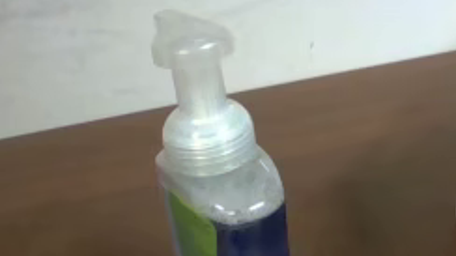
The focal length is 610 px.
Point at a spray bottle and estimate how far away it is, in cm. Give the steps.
Position in the image: (217, 170)
Edges: (165, 198), (277, 175)
Apparent size = sqrt((277 - 165)^2 + (198 - 175)^2) = 114 px
True size: about 5.1 cm
Distance = focal length * true size / apparent size = 610 * 5.1 / 114 = 27.3 cm
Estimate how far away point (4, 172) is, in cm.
56.6
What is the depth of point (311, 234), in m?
0.407
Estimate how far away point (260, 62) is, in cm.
61.3
